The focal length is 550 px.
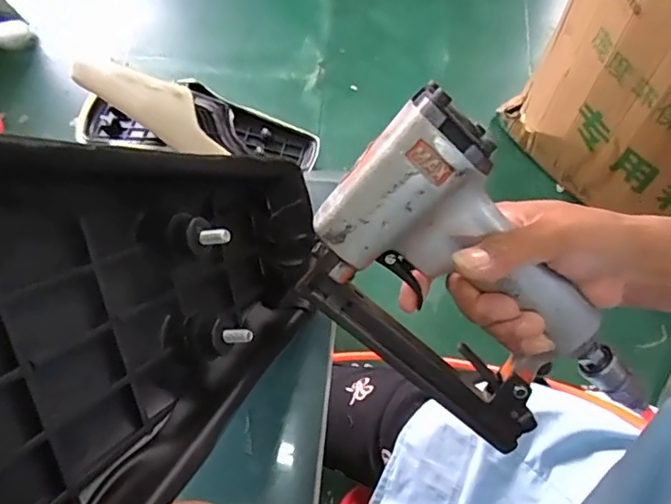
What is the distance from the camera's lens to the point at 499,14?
1552mm

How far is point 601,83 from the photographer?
92.9cm

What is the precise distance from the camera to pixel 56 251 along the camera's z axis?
20.5cm

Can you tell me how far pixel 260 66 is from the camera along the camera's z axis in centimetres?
143.9

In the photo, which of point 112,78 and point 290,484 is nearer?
point 290,484

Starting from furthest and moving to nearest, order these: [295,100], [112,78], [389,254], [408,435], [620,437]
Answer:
[295,100] → [112,78] → [408,435] → [620,437] → [389,254]

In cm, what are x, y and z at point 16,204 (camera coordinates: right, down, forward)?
(-10.2, -1.5, 18.0)

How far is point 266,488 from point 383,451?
0.233 metres

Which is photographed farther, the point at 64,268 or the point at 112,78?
the point at 112,78

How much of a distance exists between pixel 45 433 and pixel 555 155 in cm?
116.8

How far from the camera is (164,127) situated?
3.542ft

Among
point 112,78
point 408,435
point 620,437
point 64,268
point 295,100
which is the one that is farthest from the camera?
point 295,100

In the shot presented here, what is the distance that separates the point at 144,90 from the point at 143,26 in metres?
0.573

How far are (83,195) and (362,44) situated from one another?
141.1 centimetres

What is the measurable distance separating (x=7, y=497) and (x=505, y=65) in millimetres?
1588

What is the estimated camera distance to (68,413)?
0.660 feet

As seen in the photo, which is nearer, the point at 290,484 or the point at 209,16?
the point at 290,484

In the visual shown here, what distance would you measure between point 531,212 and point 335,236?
10.7 centimetres

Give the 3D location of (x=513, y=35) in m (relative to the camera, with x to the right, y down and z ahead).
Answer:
(0.489, -0.586, 1.541)

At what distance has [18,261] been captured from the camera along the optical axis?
190 mm

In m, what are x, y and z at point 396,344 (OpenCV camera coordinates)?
(0.036, 0.054, 0.312)

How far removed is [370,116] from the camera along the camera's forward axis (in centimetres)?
145.0

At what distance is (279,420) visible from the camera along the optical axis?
336 mm
